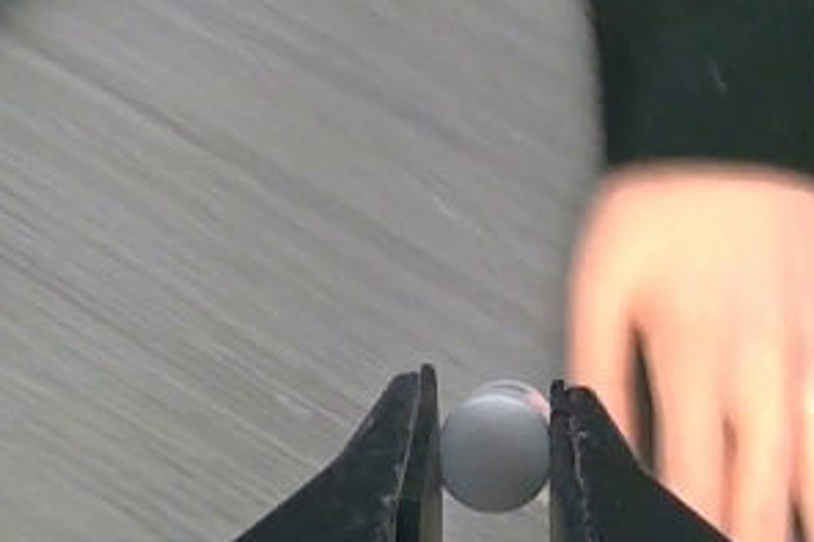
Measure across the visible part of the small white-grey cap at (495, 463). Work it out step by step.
Physical span ≈ 1.8 cm
Edge pixels: (495, 383), (495, 513)
Apparent span = 513 - 383 = 130 px
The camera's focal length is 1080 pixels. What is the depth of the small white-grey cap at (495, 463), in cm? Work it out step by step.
Depth = focal length · physical span / apparent span = 1080 · 1.8 / 130 = 15.0 cm
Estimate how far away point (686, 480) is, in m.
0.295
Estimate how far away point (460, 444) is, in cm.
14.0
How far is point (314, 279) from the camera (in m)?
0.342
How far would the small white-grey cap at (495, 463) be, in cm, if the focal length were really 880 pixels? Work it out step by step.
Depth = focal length · physical span / apparent span = 880 · 1.8 / 130 = 12.2 cm
